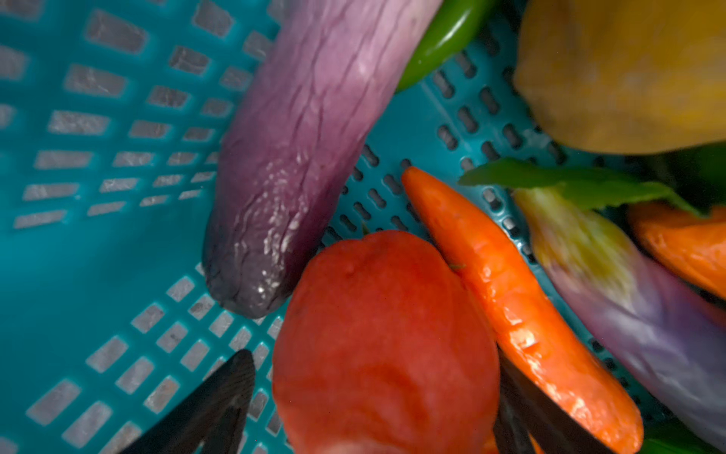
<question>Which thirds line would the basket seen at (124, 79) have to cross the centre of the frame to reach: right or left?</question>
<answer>right</answer>
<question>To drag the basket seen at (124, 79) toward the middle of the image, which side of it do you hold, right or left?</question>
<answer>right</answer>
